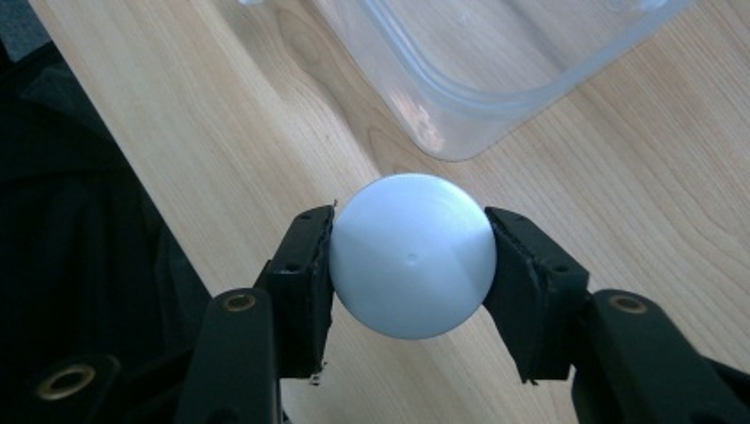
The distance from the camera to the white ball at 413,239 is 85 mm.
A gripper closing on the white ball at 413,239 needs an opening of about 37 mm.
